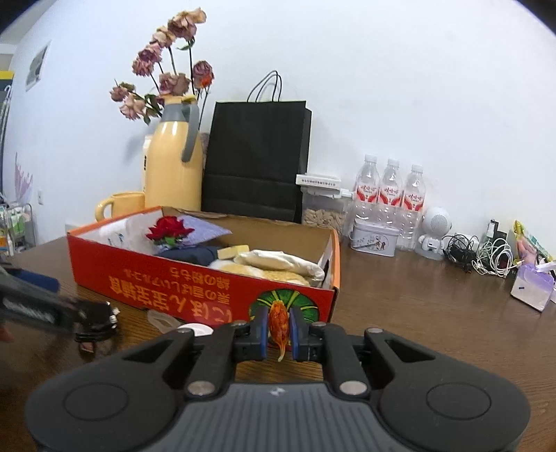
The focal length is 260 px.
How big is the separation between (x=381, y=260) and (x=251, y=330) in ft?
1.559

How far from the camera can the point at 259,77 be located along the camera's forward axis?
2.065ft

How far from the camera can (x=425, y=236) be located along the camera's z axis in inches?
23.72

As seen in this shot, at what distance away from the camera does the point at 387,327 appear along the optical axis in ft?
0.914

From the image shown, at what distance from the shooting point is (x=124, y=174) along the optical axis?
84.1 centimetres

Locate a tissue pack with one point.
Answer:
(532, 287)

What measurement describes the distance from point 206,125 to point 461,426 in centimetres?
83.7

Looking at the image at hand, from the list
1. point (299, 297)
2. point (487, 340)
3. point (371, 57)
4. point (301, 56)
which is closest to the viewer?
point (299, 297)

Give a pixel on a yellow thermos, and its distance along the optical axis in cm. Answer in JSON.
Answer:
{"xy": [174, 163], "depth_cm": 49.9}

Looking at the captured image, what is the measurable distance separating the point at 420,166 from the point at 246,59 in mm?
586

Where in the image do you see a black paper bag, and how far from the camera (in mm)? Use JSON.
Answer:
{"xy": [257, 159], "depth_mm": 595}

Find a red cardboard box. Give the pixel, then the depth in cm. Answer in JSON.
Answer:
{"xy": [195, 289], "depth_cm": 22.1}

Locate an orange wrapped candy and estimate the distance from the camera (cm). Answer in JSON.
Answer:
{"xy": [279, 325], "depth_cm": 13.0}

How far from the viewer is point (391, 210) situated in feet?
1.962

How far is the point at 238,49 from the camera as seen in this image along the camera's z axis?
61.2cm

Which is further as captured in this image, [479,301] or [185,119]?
[185,119]

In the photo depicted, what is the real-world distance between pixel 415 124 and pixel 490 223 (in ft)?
1.136

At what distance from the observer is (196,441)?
37mm

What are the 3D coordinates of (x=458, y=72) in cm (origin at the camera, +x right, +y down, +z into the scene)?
(51.6, -51.3, 46.7)

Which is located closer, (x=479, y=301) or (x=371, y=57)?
(x=479, y=301)

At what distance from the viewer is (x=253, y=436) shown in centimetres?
4.0

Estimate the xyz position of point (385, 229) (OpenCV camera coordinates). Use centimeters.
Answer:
(23.7, -4.8, 53.8)
